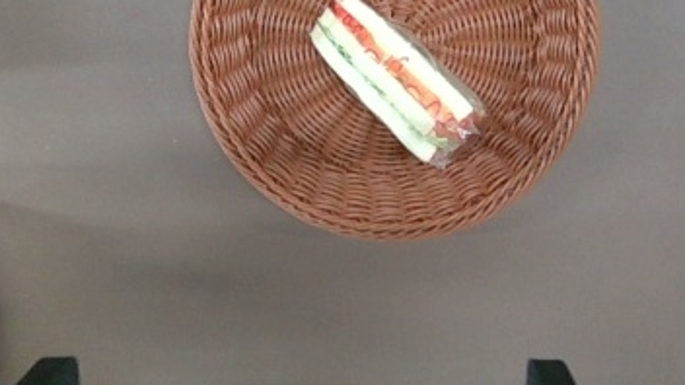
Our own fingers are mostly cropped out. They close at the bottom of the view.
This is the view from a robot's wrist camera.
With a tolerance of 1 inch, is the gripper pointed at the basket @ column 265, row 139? no
